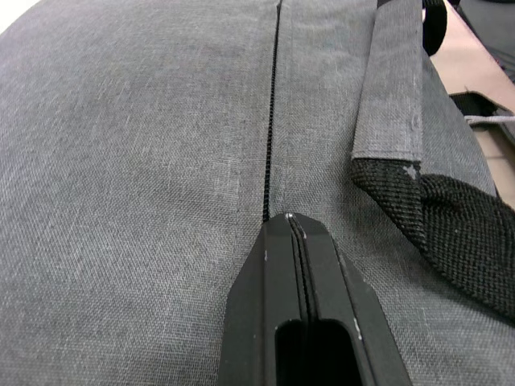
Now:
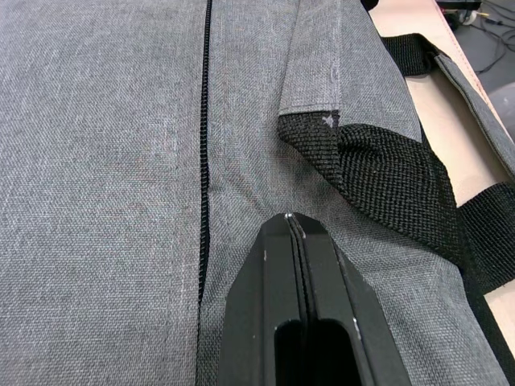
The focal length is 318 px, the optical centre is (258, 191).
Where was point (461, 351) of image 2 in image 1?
out of view
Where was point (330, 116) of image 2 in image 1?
[411, 166]
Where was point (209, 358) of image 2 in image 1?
out of view
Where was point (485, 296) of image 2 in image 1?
out of view
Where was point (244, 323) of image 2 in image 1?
on the gripper
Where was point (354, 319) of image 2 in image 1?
on the gripper
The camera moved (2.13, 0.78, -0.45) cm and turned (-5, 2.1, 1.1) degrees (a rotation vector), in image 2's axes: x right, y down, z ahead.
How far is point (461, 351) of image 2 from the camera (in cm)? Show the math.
In image 1: out of view, so can't triangulate
Depth by eye ≈ 7.8 cm
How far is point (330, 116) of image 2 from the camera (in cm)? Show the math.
In image 1: (411, 166)
Lens distortion: small
With the camera's turn undone = (411, 166) rotated by (5, -2.1, -1.1) degrees = (398, 136)
Disparity in x = 398 - 330 = 68 px
Pixels from centre = 398 - 258 = 140 px
Depth = (focal length × move right - pixels from centre × move ahead) / disparity = (318 × 2.13 - 140 × (-0.45)) / 68 = (677.34 - (-63)) / 68 = 740.34 / 68 = 10.9 cm
